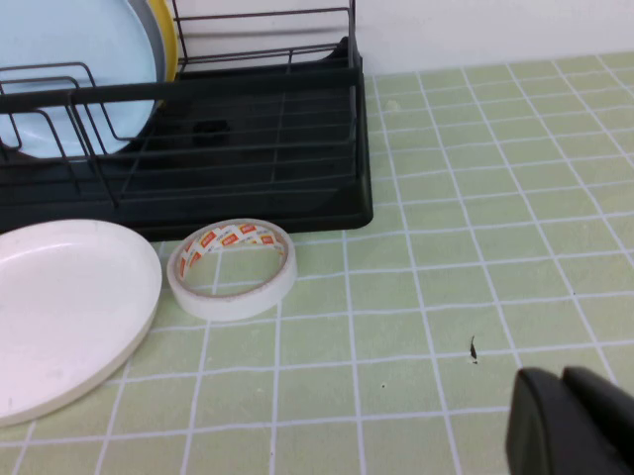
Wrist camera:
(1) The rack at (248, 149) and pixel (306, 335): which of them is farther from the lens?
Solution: The rack at (248, 149), it's more distant.
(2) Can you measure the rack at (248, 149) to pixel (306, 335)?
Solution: They're about 19.6 cm apart.
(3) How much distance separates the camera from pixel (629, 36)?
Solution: Roughly 64.6 cm.
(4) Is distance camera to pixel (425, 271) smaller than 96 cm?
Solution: yep
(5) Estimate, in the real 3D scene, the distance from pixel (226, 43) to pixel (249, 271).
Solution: It comes to 34.8 cm.
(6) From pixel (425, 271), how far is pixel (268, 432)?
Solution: Roughly 16.2 cm.
